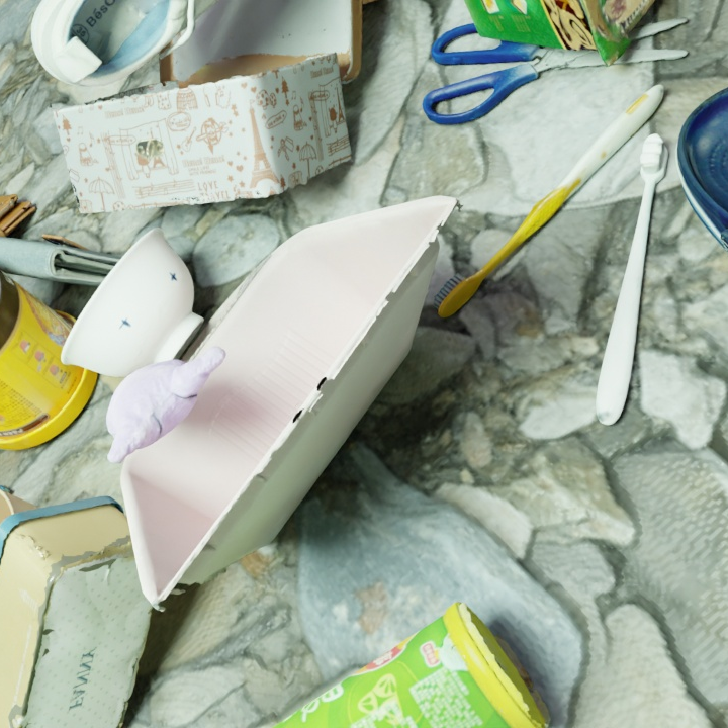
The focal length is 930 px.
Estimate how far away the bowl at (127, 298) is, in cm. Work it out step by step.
Edge pixels: (159, 229), (68, 364)
Real size ≈ 11.6 cm
Size in pixels = √((159 - 68)² + (364 - 229)²) = 163 px
Distance = focal length × real size / size in pixels = 930 × 11.6 / 163 = 66.2 cm
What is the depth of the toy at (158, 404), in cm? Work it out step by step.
Edge pixels: (108, 431), (225, 352)
Real size ≈ 8.1 cm
Size in pixels = √((225 - 108)² + (431 - 352)²) = 141 px
Distance = focal length × real size / size in pixels = 930 × 8.1 / 141 = 53.4 cm
